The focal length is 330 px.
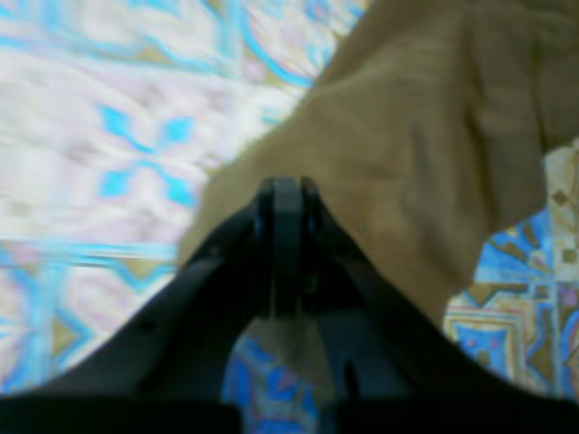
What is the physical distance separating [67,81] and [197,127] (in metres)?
0.070

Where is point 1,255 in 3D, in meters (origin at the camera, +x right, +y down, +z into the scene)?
(-0.141, 0.019, 0.158)

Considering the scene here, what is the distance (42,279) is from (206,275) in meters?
0.133

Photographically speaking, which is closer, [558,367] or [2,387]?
[2,387]

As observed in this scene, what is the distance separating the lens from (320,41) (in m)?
0.198

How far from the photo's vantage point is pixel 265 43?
0.630 feet

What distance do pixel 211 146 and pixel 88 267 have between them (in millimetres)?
88

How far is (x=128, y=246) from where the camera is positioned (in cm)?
16.8

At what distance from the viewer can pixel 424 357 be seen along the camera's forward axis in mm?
58

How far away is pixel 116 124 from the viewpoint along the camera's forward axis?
0.173 meters

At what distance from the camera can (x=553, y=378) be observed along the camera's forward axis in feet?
0.618

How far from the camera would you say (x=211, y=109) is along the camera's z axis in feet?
0.598

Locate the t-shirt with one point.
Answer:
[414, 150]

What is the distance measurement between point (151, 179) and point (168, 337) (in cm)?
13.1

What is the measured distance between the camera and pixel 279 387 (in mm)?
172

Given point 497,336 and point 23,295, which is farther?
point 497,336

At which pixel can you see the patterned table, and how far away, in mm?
(15, 180), 162 mm

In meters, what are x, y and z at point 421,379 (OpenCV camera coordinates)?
(0.022, 0.027, 0.053)
